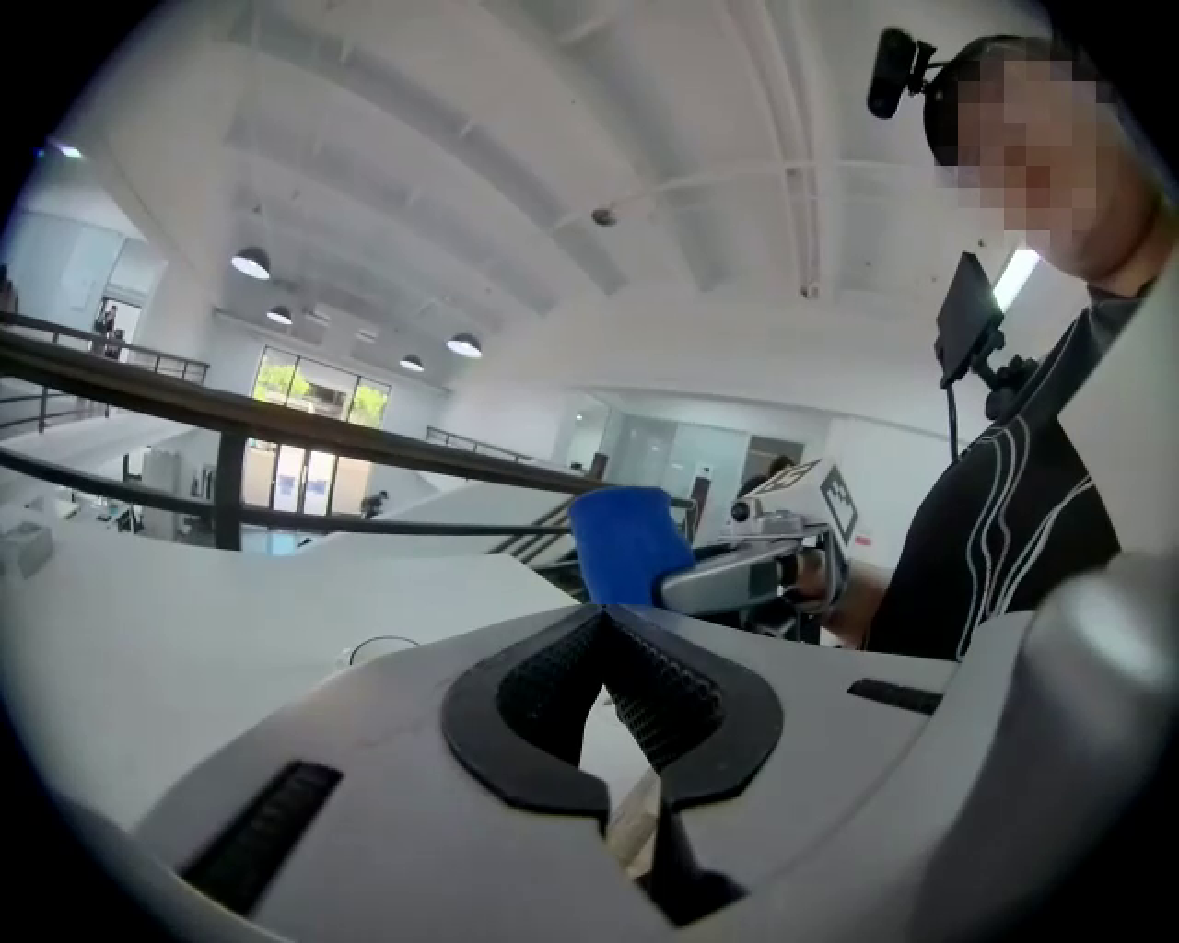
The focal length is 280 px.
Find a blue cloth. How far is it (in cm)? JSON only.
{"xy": [629, 542], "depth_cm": 14.8}
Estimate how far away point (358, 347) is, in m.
4.541
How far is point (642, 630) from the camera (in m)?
0.086
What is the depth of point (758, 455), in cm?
445.0
